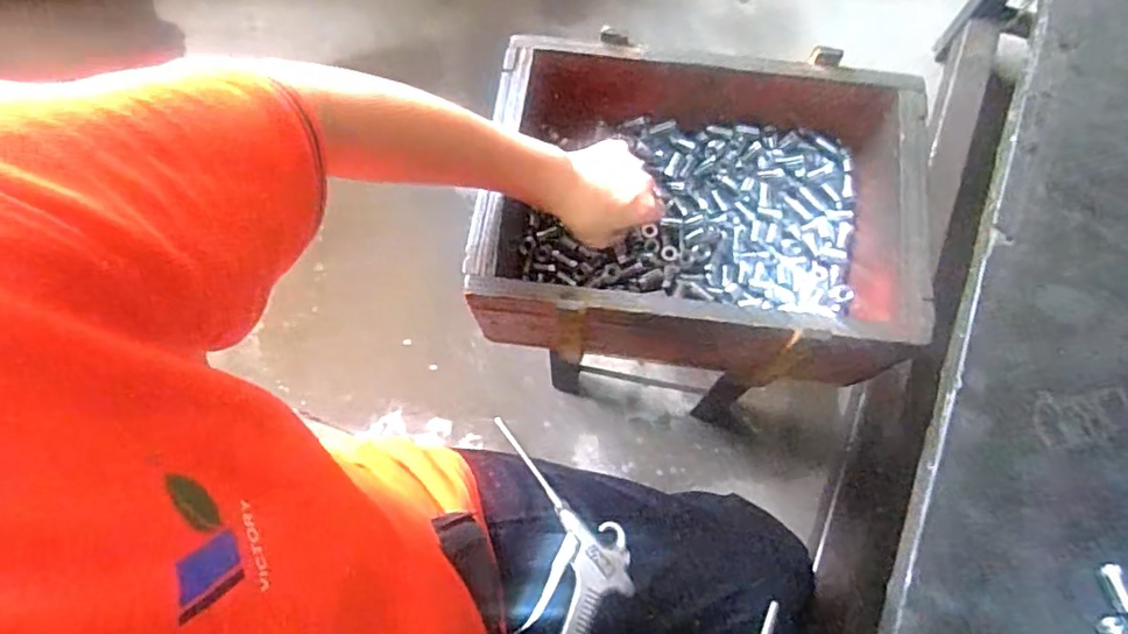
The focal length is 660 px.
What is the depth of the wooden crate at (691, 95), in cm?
58.5
